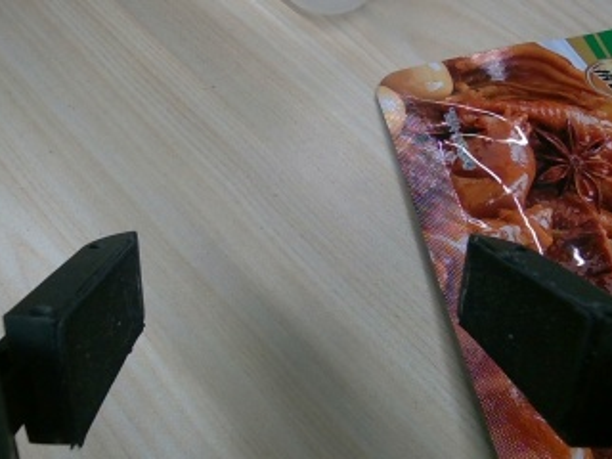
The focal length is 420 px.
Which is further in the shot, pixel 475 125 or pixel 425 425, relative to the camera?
pixel 475 125

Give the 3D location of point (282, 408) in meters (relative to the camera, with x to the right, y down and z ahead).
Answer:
(-0.008, 0.059, 0.138)

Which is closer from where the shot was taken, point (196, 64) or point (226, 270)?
point (226, 270)

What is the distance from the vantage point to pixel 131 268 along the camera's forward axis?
77mm

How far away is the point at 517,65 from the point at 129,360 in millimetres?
186

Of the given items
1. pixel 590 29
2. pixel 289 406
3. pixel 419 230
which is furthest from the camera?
pixel 590 29

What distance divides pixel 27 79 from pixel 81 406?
15.9 cm

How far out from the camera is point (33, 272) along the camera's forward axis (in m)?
0.143

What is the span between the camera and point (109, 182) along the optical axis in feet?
0.508

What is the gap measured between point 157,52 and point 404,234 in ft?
0.418

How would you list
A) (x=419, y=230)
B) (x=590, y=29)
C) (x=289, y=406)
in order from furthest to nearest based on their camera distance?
(x=590, y=29) → (x=419, y=230) → (x=289, y=406)

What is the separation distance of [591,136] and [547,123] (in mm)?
15

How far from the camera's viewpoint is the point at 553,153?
160 mm

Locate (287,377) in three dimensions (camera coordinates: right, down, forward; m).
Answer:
(-0.006, 0.050, 0.140)

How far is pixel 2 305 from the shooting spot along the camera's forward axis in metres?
0.139

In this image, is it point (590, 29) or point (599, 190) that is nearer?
point (599, 190)

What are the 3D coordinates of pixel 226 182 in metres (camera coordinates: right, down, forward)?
(-0.031, -0.018, 0.158)

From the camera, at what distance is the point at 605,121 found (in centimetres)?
16.4

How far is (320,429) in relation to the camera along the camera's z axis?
13.7cm

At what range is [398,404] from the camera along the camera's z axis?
0.462 ft

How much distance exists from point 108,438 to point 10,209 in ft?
0.304

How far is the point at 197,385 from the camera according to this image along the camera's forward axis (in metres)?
0.137

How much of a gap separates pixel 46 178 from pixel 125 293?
0.354ft
